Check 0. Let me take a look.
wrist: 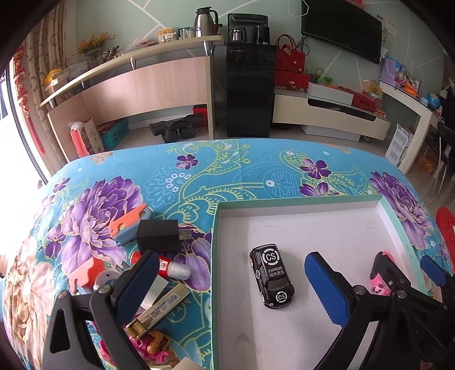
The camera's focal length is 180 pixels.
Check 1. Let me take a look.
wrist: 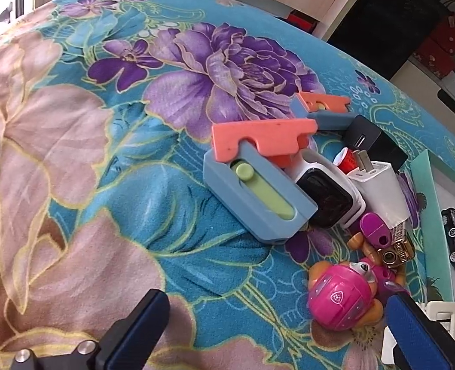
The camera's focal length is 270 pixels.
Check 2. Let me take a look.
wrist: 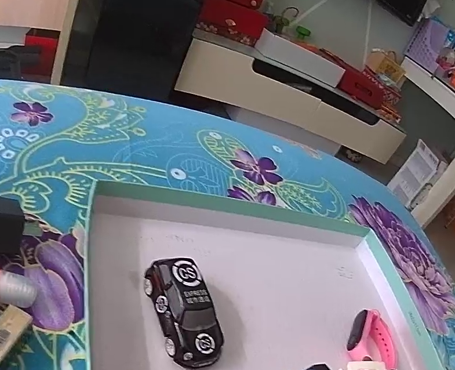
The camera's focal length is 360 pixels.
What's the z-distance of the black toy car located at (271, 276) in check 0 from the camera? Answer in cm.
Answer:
15.6 cm
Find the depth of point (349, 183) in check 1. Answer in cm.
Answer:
17.7 cm
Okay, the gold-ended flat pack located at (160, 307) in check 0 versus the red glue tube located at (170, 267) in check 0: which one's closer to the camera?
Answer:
The gold-ended flat pack
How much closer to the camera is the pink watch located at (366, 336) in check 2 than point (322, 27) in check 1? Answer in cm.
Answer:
70.7 cm
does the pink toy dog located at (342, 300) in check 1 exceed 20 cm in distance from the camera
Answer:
Nope
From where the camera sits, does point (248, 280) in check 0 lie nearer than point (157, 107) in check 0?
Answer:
Yep
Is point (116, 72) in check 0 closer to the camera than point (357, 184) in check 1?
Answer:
Nope
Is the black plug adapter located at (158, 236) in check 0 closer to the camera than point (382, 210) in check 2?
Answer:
Yep
